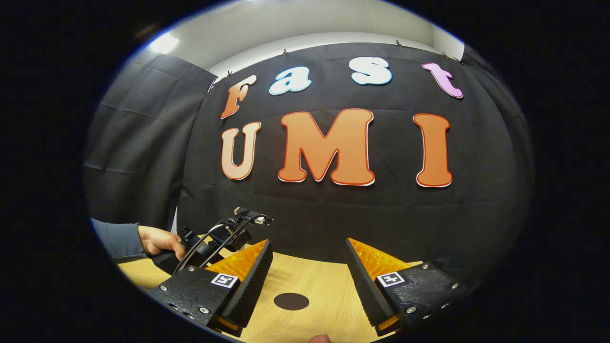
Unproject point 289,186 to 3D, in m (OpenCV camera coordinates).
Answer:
(-0.069, 0.045, 0.583)

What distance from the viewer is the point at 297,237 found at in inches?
22.81

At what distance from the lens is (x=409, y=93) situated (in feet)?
1.343

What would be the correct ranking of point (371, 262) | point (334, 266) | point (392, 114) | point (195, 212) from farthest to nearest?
point (195, 212) > point (334, 266) > point (392, 114) > point (371, 262)

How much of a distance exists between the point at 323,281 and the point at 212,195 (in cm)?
77.9

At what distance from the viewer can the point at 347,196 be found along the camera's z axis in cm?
49.9

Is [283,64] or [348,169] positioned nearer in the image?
[348,169]

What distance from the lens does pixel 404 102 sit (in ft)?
1.378

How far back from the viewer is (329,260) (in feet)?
1.754

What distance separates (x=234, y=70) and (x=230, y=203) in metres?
1.227

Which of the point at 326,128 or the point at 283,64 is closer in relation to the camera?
the point at 326,128

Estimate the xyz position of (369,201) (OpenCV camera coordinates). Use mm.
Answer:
(205, 96, 471)

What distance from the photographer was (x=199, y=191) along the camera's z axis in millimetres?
781

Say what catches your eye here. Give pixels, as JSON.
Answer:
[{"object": "coaster", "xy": [290, 300]}]

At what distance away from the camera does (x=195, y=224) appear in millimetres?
766

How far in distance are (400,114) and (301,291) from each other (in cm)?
73.9

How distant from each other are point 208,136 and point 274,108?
20.35 inches

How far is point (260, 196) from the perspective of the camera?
641 millimetres
